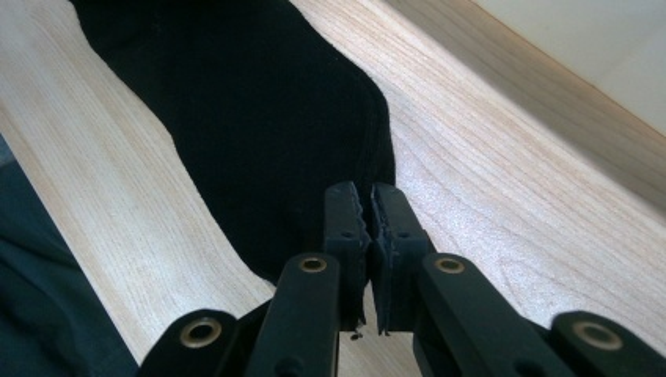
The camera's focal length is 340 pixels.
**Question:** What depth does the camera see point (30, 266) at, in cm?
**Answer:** 21.2 cm or so.

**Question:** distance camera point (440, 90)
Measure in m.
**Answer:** Somewhere near 0.144 m.

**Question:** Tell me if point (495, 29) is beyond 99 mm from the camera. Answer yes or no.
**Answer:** yes

